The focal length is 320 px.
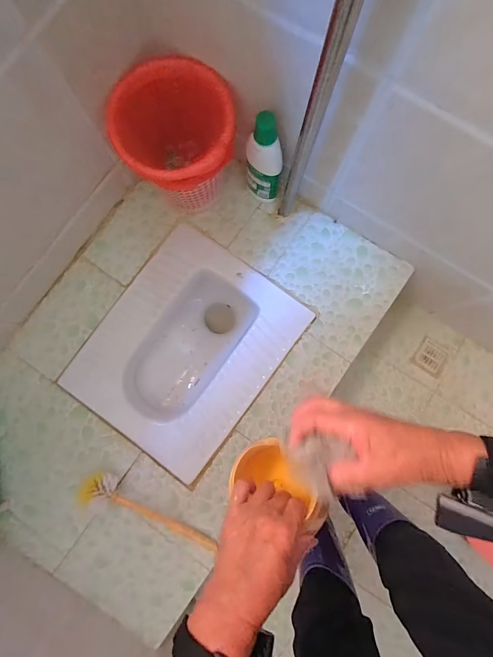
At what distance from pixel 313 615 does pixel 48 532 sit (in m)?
0.66

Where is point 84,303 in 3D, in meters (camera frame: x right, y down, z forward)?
(-0.410, -0.062, 0.801)

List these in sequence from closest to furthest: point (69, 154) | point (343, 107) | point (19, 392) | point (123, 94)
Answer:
point (343, 107), point (123, 94), point (69, 154), point (19, 392)

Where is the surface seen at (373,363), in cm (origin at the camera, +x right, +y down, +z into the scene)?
(38.0, 10.5, 94.4)

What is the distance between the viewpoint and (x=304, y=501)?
355 millimetres

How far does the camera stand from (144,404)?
838 millimetres

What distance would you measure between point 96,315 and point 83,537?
21.38 inches

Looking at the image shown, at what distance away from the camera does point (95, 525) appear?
2.533ft

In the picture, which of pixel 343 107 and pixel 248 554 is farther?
pixel 343 107

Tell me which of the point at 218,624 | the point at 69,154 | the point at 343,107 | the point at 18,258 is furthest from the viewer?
the point at 18,258

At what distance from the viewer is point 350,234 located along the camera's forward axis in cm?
79.2

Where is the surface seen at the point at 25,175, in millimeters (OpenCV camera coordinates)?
(-460, -318, 656)

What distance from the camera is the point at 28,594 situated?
80.4cm

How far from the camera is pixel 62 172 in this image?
69.9 cm

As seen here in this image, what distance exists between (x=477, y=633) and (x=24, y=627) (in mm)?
979

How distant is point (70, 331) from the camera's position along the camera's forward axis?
815 mm

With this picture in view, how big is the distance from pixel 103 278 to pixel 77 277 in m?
0.06

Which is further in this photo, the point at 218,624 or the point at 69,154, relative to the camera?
the point at 69,154

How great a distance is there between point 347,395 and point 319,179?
1.947 feet

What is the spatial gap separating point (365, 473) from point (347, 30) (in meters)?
0.48

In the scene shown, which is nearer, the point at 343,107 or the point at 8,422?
the point at 343,107

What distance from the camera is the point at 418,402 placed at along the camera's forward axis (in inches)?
36.39

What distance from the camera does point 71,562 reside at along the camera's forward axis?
2.531 feet
